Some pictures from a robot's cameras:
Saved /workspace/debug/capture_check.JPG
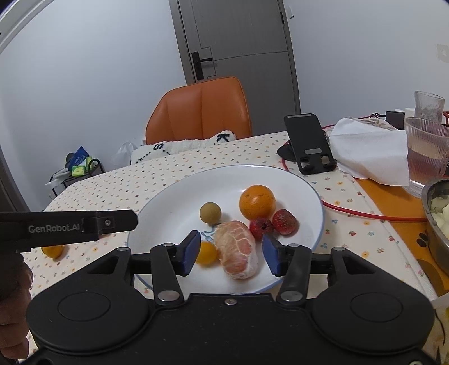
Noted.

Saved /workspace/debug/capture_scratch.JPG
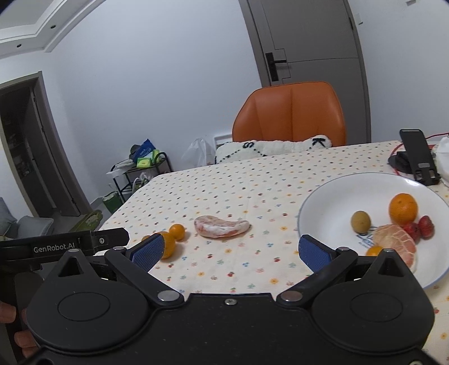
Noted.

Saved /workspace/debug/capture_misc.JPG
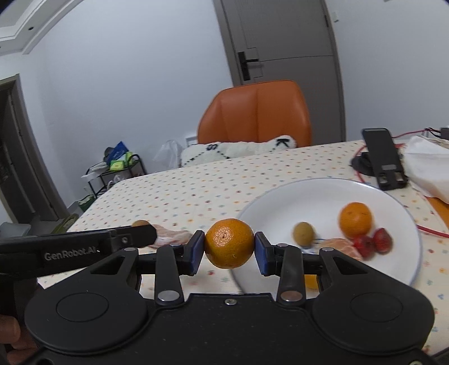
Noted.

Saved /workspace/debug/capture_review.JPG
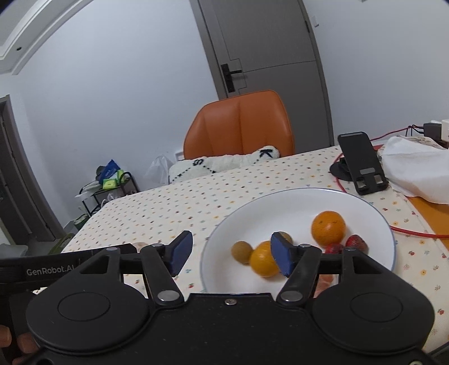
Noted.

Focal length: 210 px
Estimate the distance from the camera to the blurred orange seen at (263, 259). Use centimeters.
about 19.7 cm
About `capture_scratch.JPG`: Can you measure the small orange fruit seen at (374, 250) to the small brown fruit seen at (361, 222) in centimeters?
about 4.9 cm
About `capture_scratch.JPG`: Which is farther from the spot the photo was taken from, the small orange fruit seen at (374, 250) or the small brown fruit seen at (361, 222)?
the small brown fruit
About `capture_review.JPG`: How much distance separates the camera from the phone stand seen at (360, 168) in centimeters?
about 30.4 cm
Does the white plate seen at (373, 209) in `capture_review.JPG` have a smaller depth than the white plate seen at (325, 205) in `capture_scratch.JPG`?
yes
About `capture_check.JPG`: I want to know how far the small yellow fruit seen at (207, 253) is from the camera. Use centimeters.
about 19.2 cm
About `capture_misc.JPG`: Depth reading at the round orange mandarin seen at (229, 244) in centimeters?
about 12.2 cm
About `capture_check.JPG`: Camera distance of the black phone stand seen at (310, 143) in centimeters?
about 33.3 cm
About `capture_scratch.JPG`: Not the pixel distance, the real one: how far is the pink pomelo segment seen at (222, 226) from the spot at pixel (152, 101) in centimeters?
about 182.5 cm
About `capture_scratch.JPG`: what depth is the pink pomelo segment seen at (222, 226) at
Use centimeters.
about 28.8 cm
